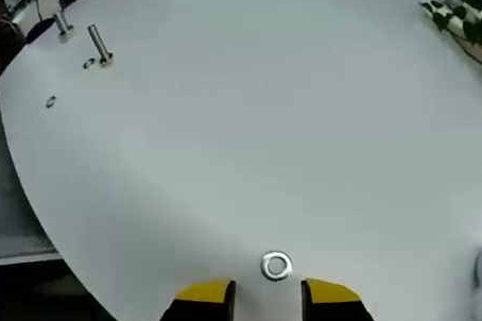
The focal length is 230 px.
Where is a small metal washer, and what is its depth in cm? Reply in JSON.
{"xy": [270, 256], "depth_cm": 13.8}
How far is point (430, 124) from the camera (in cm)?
18.7
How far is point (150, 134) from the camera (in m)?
0.17
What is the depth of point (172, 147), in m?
0.16
